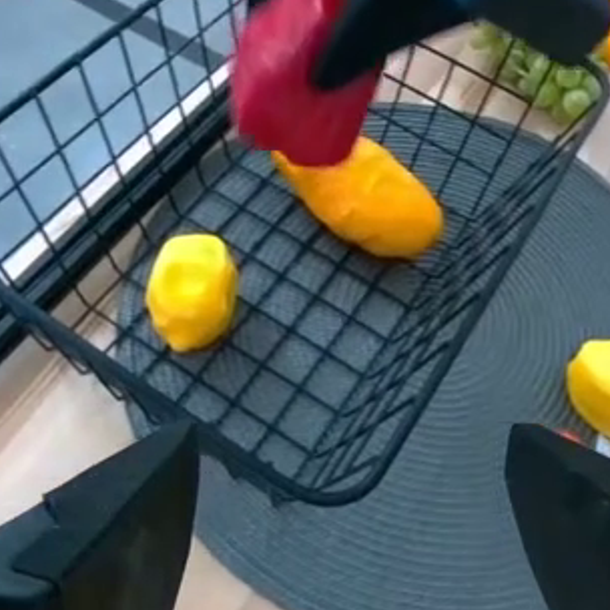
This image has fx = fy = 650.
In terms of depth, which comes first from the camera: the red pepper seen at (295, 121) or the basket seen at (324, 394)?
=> red pepper
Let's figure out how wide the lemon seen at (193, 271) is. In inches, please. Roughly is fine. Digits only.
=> 2
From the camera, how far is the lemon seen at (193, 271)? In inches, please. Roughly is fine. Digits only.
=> 14
